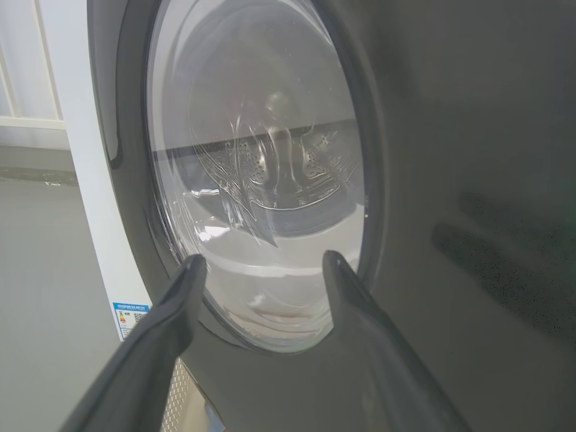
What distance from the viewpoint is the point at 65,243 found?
0.872 m

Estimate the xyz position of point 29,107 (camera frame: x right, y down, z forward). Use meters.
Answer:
(-0.955, -0.401, 1.022)

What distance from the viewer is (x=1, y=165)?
104.4cm

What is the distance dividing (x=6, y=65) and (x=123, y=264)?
3.377 ft

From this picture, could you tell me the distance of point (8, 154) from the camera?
1107 mm

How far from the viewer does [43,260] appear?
801 mm

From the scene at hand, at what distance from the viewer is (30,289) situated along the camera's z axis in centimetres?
72.3

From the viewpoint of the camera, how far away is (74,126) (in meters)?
0.370

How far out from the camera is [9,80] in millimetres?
960

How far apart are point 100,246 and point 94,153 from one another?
0.159 metres

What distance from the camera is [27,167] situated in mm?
1068

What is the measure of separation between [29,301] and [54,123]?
70.7 centimetres

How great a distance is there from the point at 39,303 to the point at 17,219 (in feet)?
1.373

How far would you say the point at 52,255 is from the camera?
0.819 m

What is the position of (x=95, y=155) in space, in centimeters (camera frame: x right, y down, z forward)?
(-26.3, -8.2, 38.9)

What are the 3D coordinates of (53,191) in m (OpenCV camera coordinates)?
(-0.921, -0.097, 1.110)
